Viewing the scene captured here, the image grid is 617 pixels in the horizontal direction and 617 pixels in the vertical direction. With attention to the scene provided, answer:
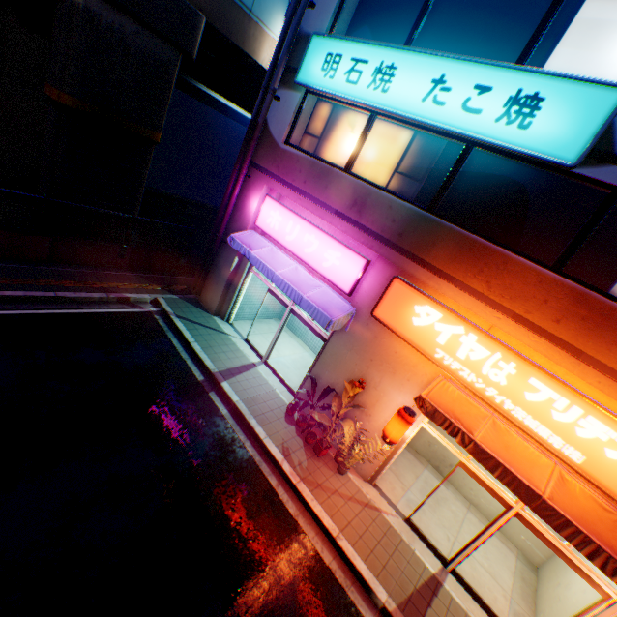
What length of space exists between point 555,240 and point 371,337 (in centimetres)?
443

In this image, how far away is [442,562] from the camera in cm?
742

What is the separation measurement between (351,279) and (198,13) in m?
10.6

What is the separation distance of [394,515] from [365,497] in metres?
0.85

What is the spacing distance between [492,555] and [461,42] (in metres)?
12.9

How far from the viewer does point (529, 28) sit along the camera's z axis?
6.41m

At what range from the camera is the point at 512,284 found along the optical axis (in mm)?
6105

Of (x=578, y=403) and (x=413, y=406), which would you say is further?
(x=413, y=406)

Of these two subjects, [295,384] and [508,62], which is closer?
[508,62]

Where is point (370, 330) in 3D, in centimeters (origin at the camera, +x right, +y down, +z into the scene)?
(167, 58, 833)

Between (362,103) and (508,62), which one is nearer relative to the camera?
(508,62)

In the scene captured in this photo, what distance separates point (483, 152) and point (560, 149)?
159cm

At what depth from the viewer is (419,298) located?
24.1ft

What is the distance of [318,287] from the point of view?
906 centimetres

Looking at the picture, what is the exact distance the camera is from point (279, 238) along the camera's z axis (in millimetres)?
10116

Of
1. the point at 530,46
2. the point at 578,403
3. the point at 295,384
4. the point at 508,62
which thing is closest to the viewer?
the point at 578,403

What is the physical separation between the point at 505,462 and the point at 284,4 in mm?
17535

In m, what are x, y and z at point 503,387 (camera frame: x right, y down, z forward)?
(3.96, 1.60, 6.31)

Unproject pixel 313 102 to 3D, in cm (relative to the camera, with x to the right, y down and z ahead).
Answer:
(16, -655, 981)

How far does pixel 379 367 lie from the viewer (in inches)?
322

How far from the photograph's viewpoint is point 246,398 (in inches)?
361

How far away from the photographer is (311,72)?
8.98 meters

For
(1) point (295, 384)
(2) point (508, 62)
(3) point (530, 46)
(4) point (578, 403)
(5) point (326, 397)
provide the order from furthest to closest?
(1) point (295, 384) > (5) point (326, 397) > (2) point (508, 62) > (3) point (530, 46) > (4) point (578, 403)
